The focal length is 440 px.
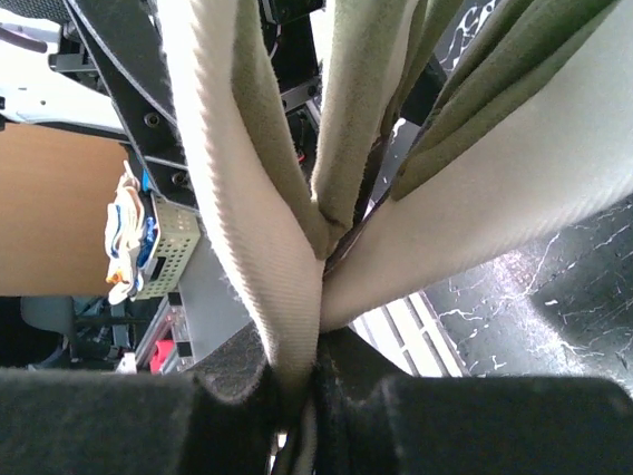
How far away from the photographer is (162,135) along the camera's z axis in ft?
0.61

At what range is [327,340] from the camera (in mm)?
97

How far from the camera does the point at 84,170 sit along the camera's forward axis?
1024 mm

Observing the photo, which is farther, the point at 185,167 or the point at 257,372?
the point at 185,167

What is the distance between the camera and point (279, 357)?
0.08 m

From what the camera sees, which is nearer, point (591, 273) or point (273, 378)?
point (273, 378)

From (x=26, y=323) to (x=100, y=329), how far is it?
678 millimetres

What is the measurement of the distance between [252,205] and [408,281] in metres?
0.04

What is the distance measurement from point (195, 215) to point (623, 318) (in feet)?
2.34

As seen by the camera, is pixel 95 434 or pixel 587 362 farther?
pixel 587 362

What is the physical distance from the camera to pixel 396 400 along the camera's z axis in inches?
1.26

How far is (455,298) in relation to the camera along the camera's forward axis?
1.229ft

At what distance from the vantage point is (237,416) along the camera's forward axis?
0.04 meters

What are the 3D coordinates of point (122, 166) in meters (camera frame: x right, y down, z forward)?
(-0.471, -0.171, 1.047)

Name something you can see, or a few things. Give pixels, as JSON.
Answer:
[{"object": "fabric", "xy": [275, 190]}]

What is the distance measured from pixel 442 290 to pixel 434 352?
0.184 feet

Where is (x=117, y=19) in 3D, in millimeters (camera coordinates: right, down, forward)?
(-67, -73, 145)

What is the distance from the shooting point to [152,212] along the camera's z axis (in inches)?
31.41
